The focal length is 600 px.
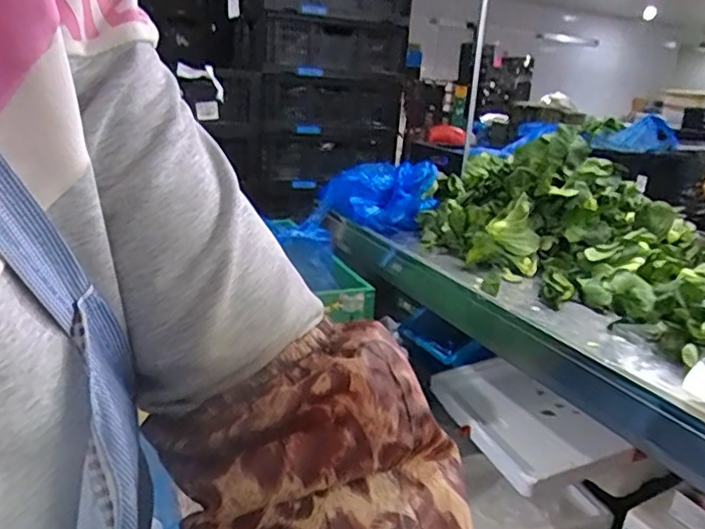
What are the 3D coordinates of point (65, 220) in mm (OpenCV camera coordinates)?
(-94, -14, 196)

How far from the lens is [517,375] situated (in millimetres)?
1583

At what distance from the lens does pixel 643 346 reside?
0.961 m

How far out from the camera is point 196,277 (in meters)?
0.226

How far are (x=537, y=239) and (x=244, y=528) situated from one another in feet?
3.876

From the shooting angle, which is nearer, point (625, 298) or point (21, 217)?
point (21, 217)

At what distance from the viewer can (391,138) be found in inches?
92.61

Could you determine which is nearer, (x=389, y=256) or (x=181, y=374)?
(x=181, y=374)

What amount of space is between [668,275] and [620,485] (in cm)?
53.0

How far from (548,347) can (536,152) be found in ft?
2.174

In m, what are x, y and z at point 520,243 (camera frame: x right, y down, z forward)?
(0.368, -0.045, 1.315)

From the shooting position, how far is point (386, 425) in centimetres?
22.5

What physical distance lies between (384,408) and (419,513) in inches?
2.17

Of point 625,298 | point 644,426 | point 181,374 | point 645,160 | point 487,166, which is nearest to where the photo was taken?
point 181,374

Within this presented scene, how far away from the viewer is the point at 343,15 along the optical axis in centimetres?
209.1

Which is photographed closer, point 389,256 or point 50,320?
point 50,320

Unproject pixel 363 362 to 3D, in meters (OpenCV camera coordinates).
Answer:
(0.004, 0.038, 0.229)

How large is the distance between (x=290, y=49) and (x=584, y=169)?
108.6 cm

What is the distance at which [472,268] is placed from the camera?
134.7cm

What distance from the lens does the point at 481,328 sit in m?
1.155

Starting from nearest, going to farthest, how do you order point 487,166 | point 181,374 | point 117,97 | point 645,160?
point 117,97 → point 181,374 → point 487,166 → point 645,160

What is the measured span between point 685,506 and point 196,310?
145.3 centimetres

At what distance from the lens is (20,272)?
7.23 inches
